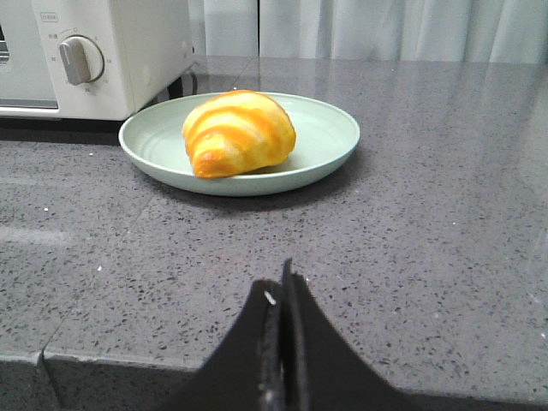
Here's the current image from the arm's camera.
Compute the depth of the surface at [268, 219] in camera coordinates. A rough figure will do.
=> Close to 0.28 metres.
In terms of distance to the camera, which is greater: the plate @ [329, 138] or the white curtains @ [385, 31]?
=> The more distant is the white curtains.
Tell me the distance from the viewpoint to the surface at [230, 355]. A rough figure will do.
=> I'd estimate 0.08 metres.
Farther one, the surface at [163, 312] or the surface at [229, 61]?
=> Looks like the surface at [229, 61].
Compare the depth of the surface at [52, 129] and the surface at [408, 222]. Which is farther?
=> The surface at [52, 129] lies farther out.
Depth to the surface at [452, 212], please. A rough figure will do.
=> It's about 0.29 metres away.
